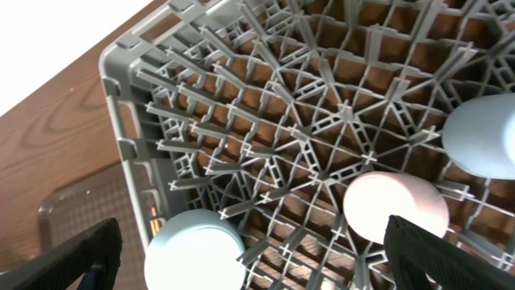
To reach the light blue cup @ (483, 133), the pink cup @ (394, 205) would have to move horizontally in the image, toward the right.
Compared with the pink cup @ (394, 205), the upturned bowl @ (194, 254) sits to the left in the photo.
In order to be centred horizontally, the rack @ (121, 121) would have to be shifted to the right.
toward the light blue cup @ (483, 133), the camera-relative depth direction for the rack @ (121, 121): closer
